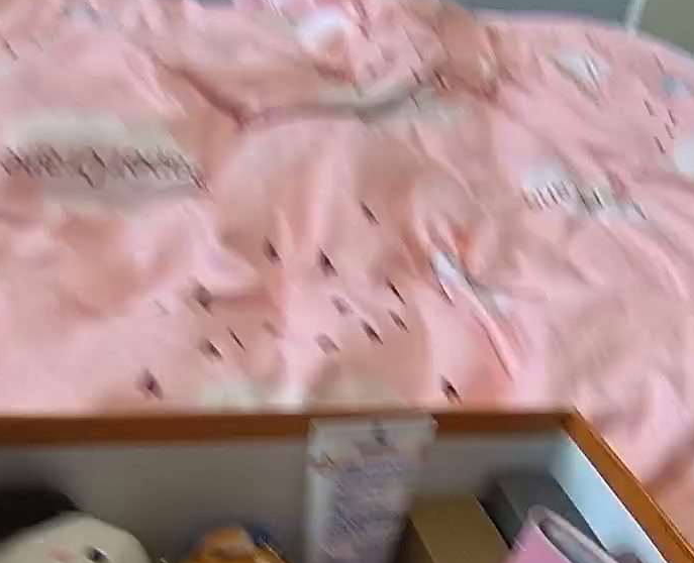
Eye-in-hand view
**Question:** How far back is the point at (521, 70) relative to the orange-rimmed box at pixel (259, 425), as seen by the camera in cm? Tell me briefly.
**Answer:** The point at (521, 70) sits 75.5 cm further back.

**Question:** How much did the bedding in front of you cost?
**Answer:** Can't tell from the photo.

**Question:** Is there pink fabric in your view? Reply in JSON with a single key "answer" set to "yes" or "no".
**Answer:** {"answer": "yes"}

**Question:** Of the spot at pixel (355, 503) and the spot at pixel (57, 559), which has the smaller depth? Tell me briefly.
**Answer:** That's the spot at pixel (57, 559).

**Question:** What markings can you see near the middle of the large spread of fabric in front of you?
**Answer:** It has small dark marks scattered over it.

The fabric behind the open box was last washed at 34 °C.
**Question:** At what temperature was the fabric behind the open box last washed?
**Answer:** It was last washed at 34 °C.

